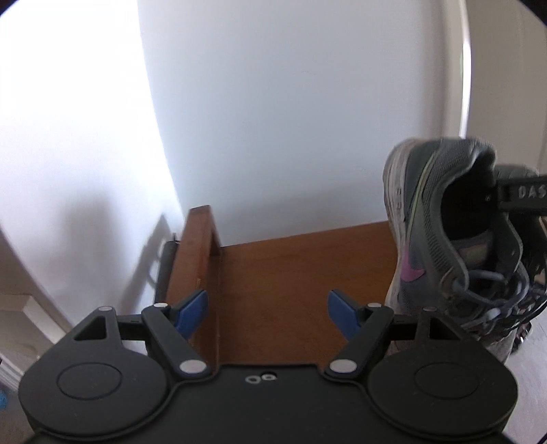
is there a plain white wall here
yes
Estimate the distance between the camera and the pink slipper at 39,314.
I can't answer that: there isn't a pink slipper in the photo.
